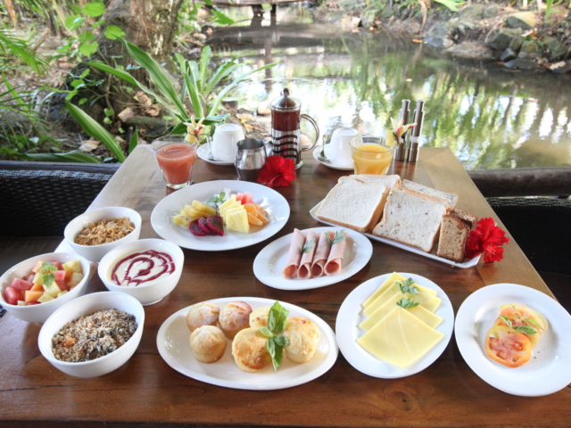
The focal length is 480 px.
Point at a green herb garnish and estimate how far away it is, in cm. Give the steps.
Location: (276, 333)
Edge pixels: (275, 369), (277, 301)
Span in the image = sqrt((277 - 275)^2 + (369 - 301)^2) = 68 px
Real span ≈ 8.6 cm
Depth = focal length * real span / span in the image = 480 * 8.6 / 68 = 60.7 cm
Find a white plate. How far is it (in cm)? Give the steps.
Location: (227, 365)
Edge pixels: (157, 345), (335, 359)
Span in the image = sqrt((335 - 157)^2 + (359 - 345)^2) = 179 px
Real span ≈ 23.0 cm
Depth = focal length * real span / span in the image = 480 * 23.0 / 179 = 61.7 cm
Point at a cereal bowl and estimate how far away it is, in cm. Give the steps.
Location: (86, 310)
Edge pixels: (42, 354), (144, 310)
Span in the image = sqrt((144 - 42)^2 + (354 - 310)^2) = 111 px
Real span ≈ 14.4 cm
Depth = focal length * real span / span in the image = 480 * 14.4 / 111 = 62.3 cm
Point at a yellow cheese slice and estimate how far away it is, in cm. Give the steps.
Location: (400, 339)
Edge pixels: (357, 341), (443, 335)
Span in the image = sqrt((443 - 357)^2 + (341 - 335)^2) = 86 px
Real span ≈ 11.3 cm
Depth = focal length * real span / span in the image = 480 * 11.3 / 86 = 63.1 cm
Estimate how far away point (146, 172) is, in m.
1.133
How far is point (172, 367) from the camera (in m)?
0.610
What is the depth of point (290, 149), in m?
1.119
